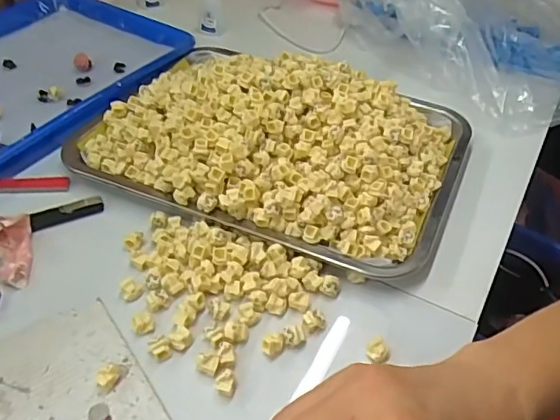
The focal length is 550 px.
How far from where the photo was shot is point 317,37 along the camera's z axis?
74.3 cm

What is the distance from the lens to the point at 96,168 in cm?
52.3

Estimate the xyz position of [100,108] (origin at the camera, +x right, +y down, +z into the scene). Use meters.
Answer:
(-0.183, -0.104, 0.569)

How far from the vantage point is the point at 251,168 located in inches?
18.47

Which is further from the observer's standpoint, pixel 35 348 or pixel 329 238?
pixel 329 238

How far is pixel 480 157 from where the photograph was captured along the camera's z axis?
55.2 cm

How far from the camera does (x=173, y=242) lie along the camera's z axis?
0.456 meters

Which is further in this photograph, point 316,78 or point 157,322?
point 316,78

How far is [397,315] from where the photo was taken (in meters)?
0.423

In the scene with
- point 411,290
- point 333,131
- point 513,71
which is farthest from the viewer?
point 513,71

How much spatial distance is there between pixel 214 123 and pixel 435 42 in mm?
303

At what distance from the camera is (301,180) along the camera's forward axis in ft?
1.506

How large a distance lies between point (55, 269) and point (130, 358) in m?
0.113

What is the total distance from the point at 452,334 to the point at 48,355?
11.55 inches

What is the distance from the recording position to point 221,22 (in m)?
0.733

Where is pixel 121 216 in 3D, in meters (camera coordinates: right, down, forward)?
(-0.143, 0.006, 0.499)

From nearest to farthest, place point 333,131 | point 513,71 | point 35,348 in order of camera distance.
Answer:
point 35,348
point 333,131
point 513,71

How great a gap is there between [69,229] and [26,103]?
20.3 centimetres

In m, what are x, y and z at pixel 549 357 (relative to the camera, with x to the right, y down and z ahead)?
(0.144, 0.079, 0.286)

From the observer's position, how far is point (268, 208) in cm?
44.2

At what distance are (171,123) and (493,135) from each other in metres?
0.337

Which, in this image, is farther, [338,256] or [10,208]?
[10,208]

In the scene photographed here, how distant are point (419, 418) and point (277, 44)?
1.995 feet
